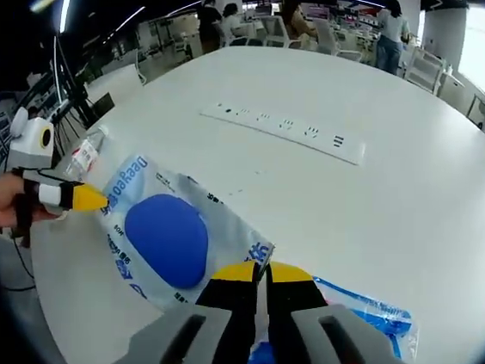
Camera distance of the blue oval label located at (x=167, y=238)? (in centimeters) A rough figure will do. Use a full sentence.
The estimated depth of the blue oval label located at (x=167, y=238) from the camera is 16 centimeters.
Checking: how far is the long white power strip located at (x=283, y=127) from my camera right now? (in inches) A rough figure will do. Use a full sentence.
The distance from the camera to the long white power strip located at (x=283, y=127) is 10 inches.
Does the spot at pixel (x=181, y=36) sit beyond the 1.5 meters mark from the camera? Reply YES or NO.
YES
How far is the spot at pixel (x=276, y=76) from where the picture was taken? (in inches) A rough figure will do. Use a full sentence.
The spot at pixel (x=276, y=76) has a depth from the camera of 16 inches.
